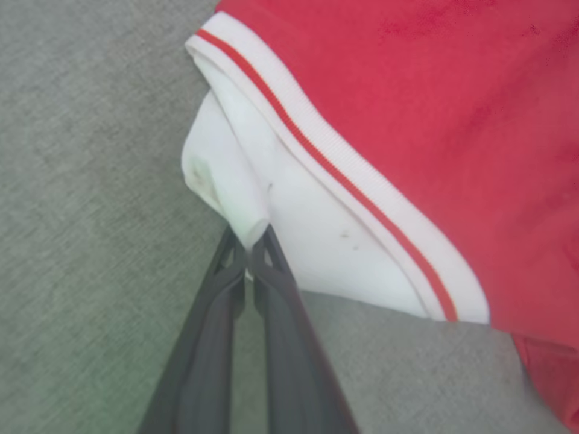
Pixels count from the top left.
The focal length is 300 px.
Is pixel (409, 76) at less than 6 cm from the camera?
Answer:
no
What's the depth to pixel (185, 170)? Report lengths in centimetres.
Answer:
9.8
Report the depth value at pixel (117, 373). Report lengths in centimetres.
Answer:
9.2
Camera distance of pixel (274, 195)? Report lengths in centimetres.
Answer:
10.5
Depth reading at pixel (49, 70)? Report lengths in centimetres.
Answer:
9.1
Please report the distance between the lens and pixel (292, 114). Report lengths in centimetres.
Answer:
10.6
